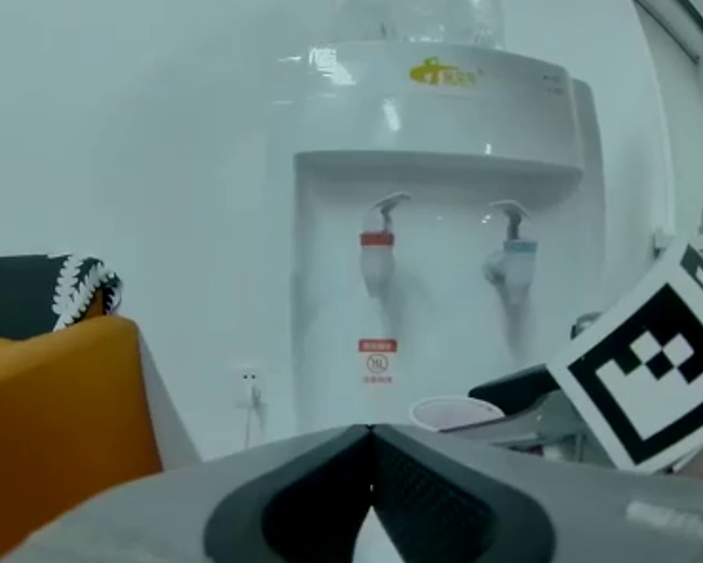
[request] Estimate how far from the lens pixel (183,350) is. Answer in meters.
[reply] 0.512 metres
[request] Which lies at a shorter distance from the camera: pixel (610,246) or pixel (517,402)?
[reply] pixel (517,402)
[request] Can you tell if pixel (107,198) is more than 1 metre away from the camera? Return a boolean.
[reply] false
